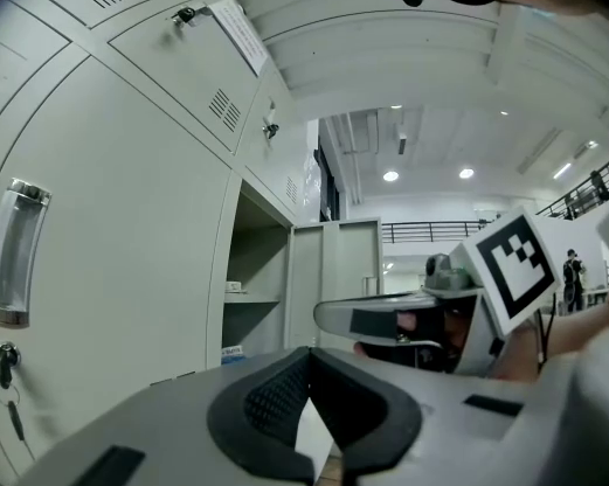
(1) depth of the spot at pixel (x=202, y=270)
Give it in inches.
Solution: 8.8 inches
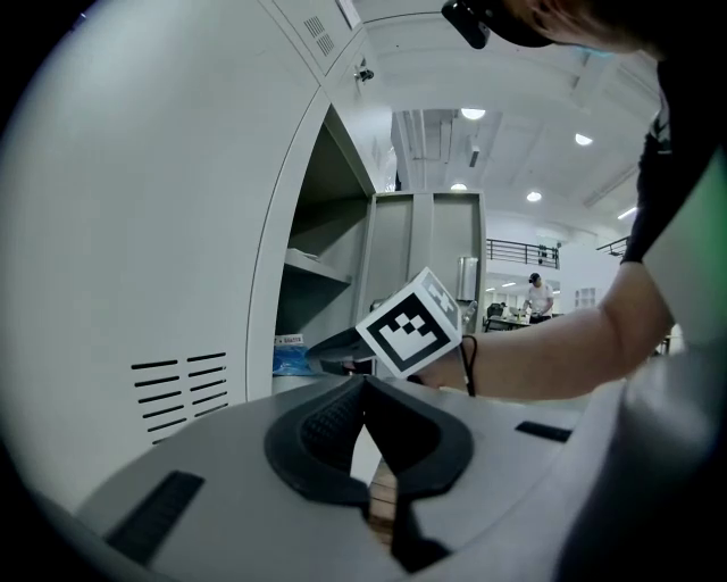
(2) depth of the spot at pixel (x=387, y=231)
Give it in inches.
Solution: 15.2 inches
